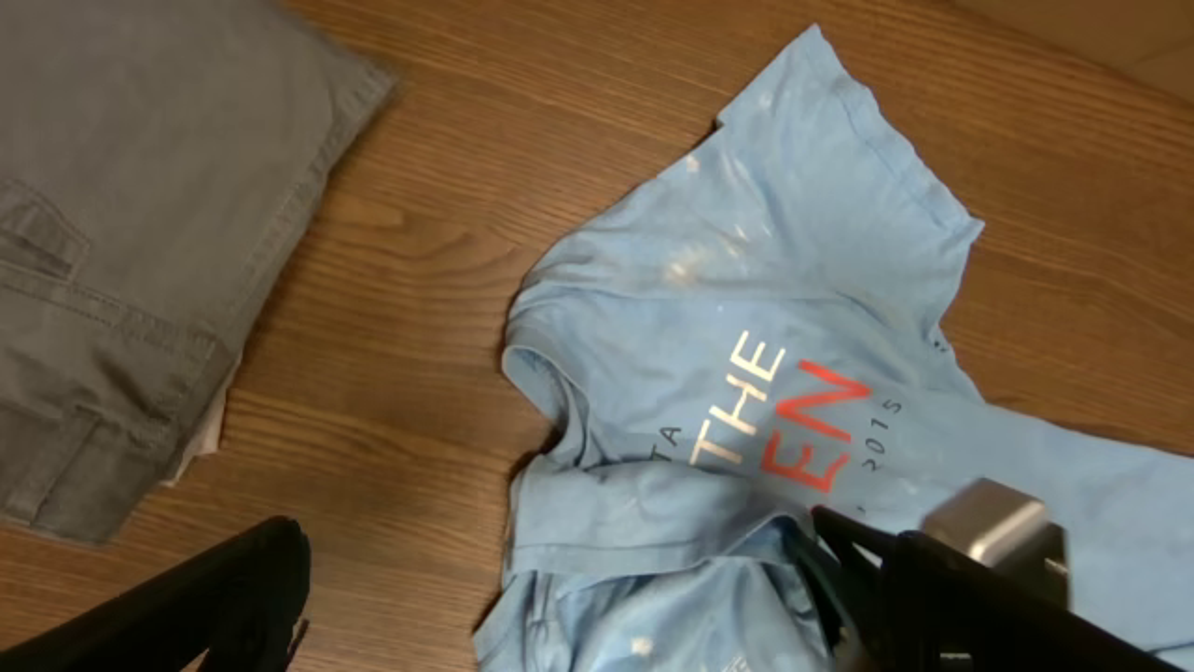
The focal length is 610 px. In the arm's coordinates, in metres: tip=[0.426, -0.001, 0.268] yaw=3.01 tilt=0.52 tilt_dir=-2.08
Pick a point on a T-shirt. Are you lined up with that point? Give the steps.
T-shirt: at (732, 361)
Going straight down, the gripper lands at: (502, 404)
Error right in the picture ≈ 0.144 m
Error up in the picture ≈ 0.027 m
Picture right, in the arm's axes = (cos(yaw), sin(yaw)) = (cos(3.01), sin(3.01)) = (-0.991, 0.131)
Picture up, in the arm's axes = (-sin(yaw), cos(yaw)) = (-0.131, -0.991)
Move = error right × picture right + error up × picture up = 0.144 × (-0.991, 0.131) + 0.027 × (-0.131, -0.991) = (-0.146, -0.008) m
Goal = tip + move = (0.426, -0.001) + (-0.146, -0.008) = (0.280, -0.009) m
Length of the move = √((-0.146)² + (-0.008)²) = 0.146 m
Lined up (within 0.02 m)? 0.146 ≥ 0.02, so no
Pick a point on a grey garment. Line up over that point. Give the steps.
Grey garment: at (189, 105)
Going straight down, the gripper lands at: (502, 404)
Error right in the picture ≈ -0.143 m
Error up in the picture ≈ 0.137 m
Picture right, in the arm's axes = (cos(yaw), sin(yaw)) = (cos(3.01), sin(3.01)) = (-0.991, 0.131)
Picture up, in the arm's axes = (-sin(yaw), cos(yaw)) = (-0.131, -0.991)
Move = error right × picture right + error up × picture up = -0.143 × (-0.991, 0.131) + 0.137 × (-0.131, -0.991) = (0.124, -0.154) m
Goal = tip + move = (0.426, -0.001) + (0.124, -0.154) = (0.550, -0.155) m
Length of the move = √(0.124² + (-0.154)²) = 0.198 m
Lined up to begin with (within 0.02 m)? 0.198 ≥ 0.02, so no
